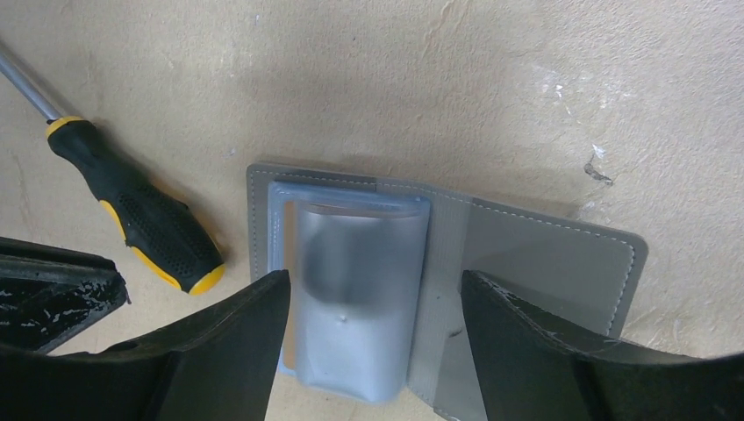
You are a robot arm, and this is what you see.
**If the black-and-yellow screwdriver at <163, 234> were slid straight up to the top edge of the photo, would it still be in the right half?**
No.

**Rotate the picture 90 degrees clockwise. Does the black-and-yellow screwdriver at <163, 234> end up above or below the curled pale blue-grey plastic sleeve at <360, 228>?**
Above.

